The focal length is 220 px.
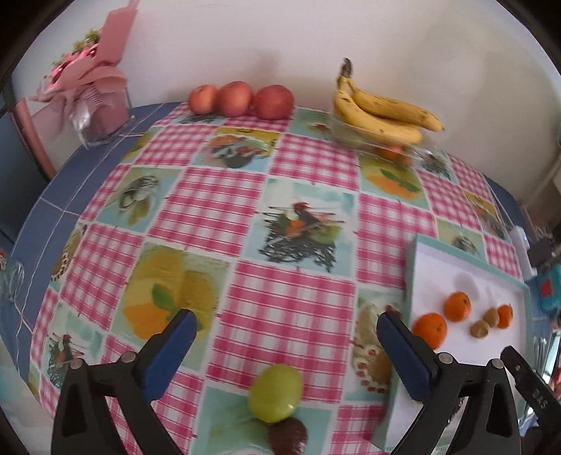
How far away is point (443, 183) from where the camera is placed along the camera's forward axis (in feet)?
1.068

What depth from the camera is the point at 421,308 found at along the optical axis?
19.2 cm

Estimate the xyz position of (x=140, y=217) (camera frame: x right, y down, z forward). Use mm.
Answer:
(-189, -17, 248)

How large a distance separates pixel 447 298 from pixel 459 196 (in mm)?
229

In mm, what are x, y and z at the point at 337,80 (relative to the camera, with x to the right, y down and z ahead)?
(94, -253, 298)

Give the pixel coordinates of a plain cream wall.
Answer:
(218, 45)

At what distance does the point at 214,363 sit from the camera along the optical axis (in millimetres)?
160

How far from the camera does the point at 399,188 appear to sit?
291 mm

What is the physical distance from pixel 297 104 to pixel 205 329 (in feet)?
1.536

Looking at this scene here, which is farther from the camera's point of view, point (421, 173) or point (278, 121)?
point (278, 121)

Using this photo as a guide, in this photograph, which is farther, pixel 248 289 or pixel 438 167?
pixel 438 167

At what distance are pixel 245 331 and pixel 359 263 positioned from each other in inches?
5.49

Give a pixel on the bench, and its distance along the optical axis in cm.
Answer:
(245,196), 27.1 cm

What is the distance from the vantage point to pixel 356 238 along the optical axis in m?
0.243

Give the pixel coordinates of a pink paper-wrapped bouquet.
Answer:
[93,66]

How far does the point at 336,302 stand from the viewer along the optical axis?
0.200 metres

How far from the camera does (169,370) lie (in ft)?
0.217

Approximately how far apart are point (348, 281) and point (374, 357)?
0.279ft

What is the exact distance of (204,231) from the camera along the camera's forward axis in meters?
0.239

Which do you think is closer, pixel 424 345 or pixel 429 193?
pixel 424 345
